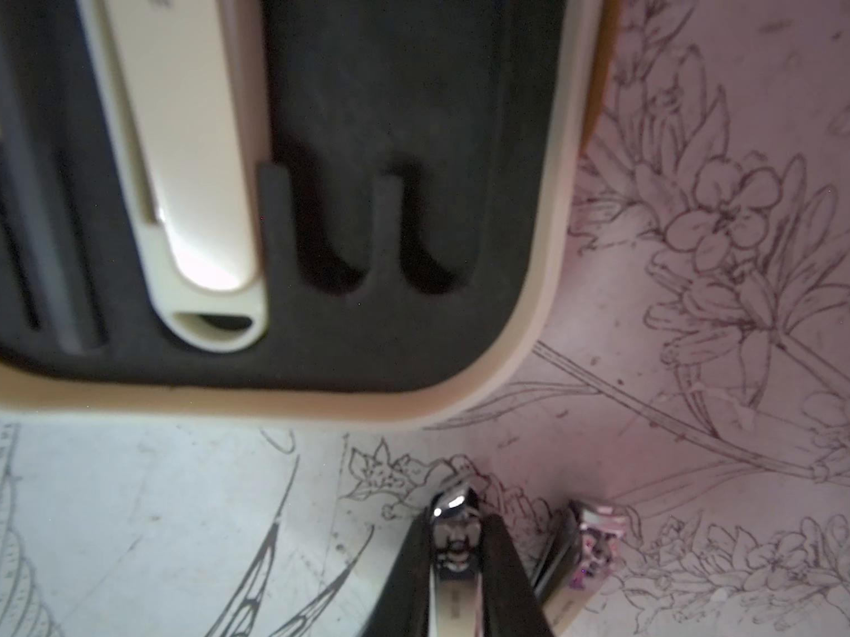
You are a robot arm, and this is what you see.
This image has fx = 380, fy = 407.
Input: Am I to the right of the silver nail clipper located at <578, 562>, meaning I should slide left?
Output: Nope
